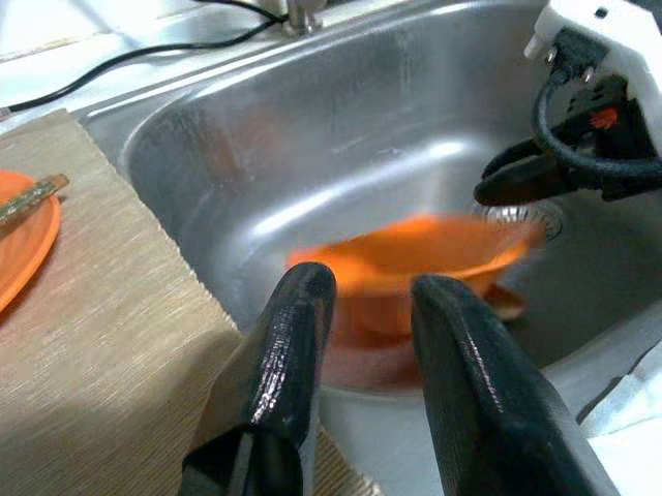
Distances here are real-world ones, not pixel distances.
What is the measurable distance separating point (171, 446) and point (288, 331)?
8.7cm

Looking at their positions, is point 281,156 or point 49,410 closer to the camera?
point 49,410

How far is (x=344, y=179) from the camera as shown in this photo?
1.634ft

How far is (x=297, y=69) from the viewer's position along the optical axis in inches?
15.75

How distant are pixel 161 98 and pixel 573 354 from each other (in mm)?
350

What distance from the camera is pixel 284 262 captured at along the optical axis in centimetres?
43.3

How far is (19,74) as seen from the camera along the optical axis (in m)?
0.364

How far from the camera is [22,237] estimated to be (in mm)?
211

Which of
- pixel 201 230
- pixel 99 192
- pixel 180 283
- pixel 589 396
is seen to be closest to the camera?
pixel 589 396

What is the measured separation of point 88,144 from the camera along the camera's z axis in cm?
28.7

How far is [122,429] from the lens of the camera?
0.136m

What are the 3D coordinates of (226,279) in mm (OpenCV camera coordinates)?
(-101, 26, 391)

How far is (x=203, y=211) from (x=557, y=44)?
0.301m

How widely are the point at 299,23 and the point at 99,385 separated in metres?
0.383

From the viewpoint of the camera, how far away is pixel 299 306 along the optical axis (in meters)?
0.078

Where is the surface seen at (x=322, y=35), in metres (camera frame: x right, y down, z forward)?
(-0.011, -0.217, 0.414)

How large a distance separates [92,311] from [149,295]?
0.081 ft

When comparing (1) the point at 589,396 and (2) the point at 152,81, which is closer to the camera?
(1) the point at 589,396

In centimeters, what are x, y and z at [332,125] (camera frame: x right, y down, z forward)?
(-0.1, -13.8, 45.5)

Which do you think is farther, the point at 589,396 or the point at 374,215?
the point at 374,215

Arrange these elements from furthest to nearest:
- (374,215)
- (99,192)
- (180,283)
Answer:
1. (374,215)
2. (99,192)
3. (180,283)

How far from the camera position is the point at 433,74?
1.589 ft

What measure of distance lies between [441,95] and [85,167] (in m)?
0.398
